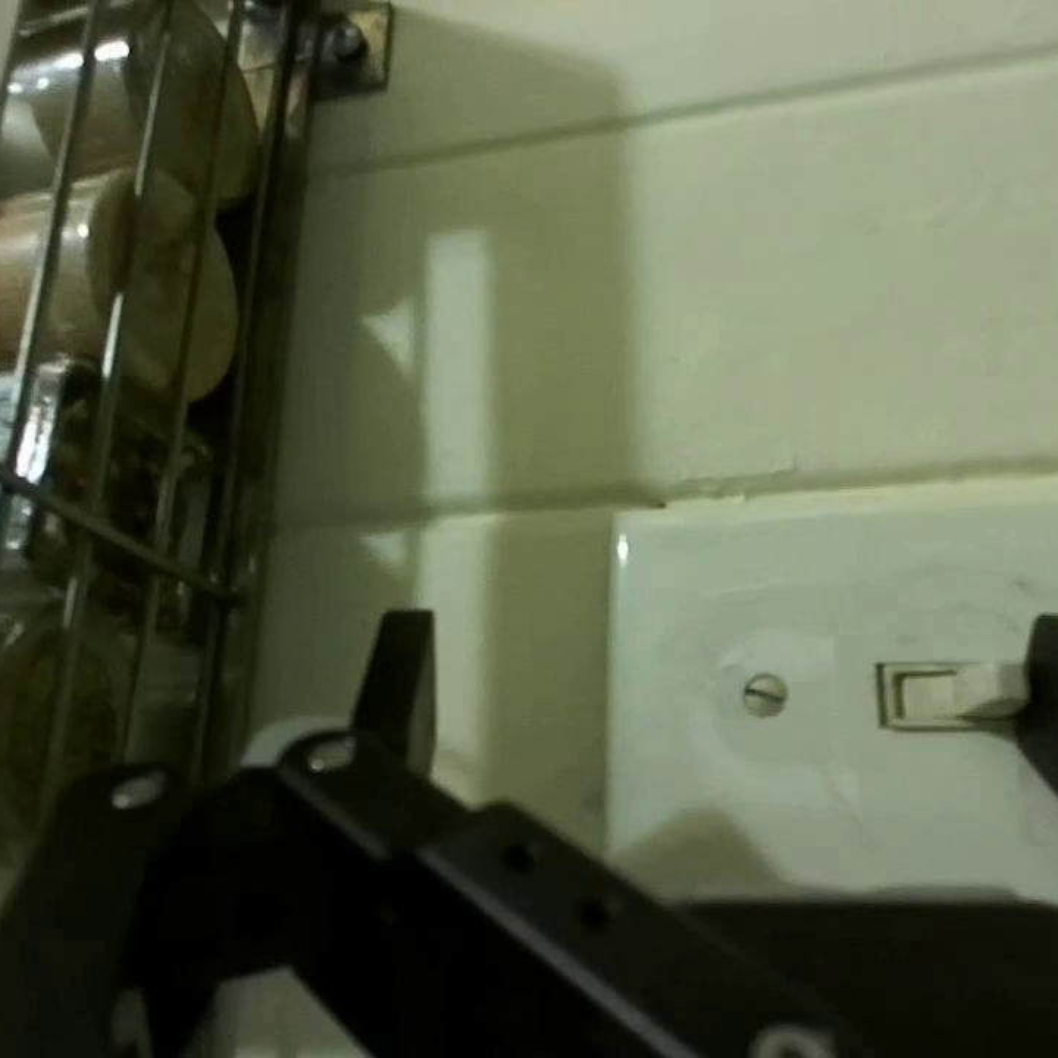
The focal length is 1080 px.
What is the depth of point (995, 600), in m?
0.174
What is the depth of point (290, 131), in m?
0.245
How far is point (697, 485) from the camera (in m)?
0.198
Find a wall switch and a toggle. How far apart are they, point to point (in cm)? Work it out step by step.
Wall switch: pixel (951, 625), depth ≈ 17.4 cm
Toggle: pixel (988, 688), depth ≈ 16.6 cm
Difference in the image plane ≈ 0.9 cm
Depth difference = 17.4 − 16.6 = 0.8 cm
Straight-line distance = √(difference in the image plane² + depth difference²) = √(0.9² + 0.8²) = 1.2 cm
